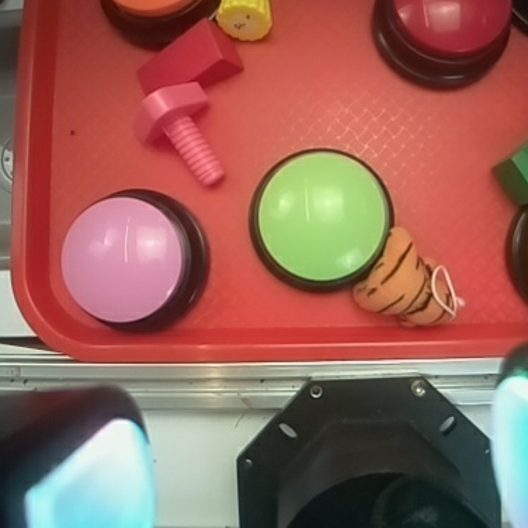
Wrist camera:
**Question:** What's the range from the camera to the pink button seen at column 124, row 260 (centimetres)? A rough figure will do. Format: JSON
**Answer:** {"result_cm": 26}

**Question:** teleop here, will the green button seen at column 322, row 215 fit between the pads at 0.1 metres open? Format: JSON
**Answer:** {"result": true}

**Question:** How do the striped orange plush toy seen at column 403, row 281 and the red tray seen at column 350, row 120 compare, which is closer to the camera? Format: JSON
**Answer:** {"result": "striped orange plush toy"}

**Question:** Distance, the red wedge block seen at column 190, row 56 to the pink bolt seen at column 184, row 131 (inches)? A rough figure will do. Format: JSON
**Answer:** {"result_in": 2}

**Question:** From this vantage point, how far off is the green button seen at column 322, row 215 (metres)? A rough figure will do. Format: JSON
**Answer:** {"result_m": 0.26}

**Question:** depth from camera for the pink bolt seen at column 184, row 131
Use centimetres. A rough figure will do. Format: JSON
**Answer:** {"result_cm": 27}

